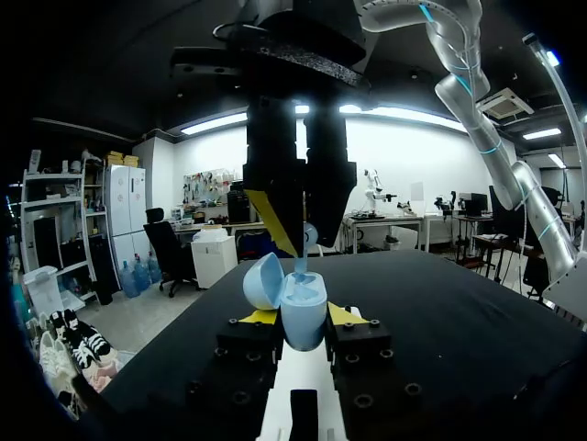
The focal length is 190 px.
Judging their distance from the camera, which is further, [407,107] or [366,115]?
[366,115]

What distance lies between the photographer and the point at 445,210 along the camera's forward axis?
2484 millimetres

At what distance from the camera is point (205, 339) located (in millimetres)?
233

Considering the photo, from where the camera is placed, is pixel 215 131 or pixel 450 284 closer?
pixel 450 284

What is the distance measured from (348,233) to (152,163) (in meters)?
3.564

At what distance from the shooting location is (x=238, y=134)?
3.022 metres

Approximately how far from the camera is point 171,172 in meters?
3.098

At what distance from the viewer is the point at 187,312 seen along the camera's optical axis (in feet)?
1.008

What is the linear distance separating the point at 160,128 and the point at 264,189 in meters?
4.254

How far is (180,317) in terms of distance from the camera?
0.286 meters

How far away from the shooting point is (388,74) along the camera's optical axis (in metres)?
2.208

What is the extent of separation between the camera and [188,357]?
0.186 meters

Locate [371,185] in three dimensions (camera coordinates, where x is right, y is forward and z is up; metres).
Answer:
(1.005, 2.828, 0.716)

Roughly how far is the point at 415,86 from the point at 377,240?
284.3 centimetres

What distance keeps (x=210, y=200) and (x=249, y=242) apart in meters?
1.140

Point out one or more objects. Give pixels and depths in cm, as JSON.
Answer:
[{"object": "case", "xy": [303, 317], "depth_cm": 8.9}]

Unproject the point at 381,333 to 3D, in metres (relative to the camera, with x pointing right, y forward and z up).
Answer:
(0.032, 0.070, -0.044)

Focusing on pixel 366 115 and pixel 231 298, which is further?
pixel 366 115
